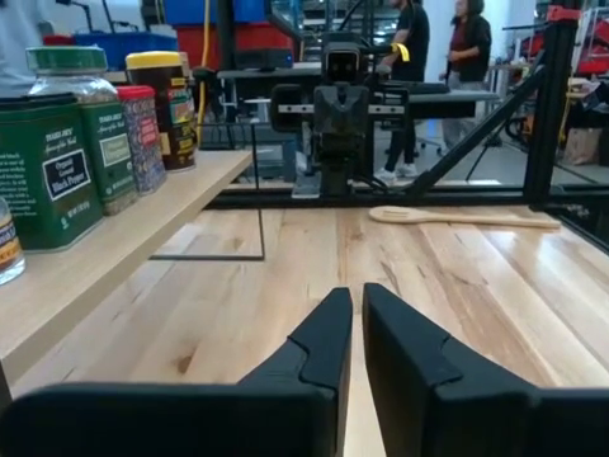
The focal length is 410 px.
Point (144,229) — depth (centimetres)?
around 27.4 centimetres

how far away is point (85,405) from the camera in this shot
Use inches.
around 1.4 inches

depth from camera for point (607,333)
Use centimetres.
around 37.0 centimetres

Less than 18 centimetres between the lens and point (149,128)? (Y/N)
N

